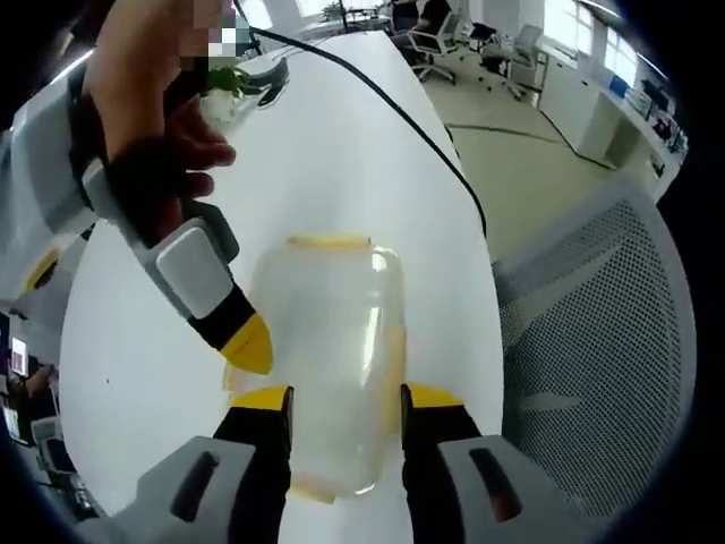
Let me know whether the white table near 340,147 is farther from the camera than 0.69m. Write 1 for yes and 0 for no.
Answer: 0
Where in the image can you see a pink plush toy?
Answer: no pink plush toy visible
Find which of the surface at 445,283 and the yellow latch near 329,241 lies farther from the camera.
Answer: yellow latch near 329,241
